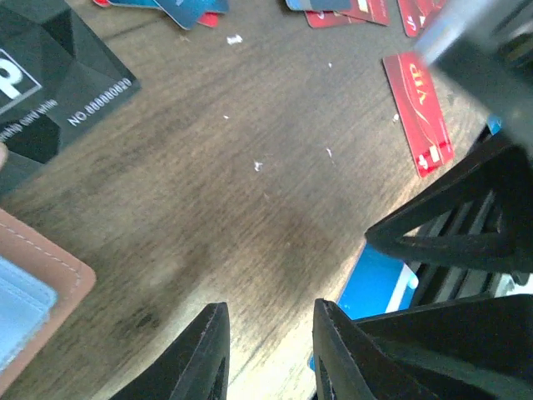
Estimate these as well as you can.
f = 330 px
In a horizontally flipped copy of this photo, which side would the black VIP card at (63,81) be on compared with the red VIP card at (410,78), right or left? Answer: right
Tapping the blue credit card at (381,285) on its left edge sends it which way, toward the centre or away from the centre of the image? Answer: away from the centre
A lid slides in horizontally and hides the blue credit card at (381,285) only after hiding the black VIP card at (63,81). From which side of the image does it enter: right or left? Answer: left
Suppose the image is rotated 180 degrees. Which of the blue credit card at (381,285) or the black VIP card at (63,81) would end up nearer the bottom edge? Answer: the black VIP card
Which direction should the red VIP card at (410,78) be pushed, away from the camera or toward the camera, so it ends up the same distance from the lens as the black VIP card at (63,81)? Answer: toward the camera
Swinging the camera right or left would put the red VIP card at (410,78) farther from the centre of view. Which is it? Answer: left
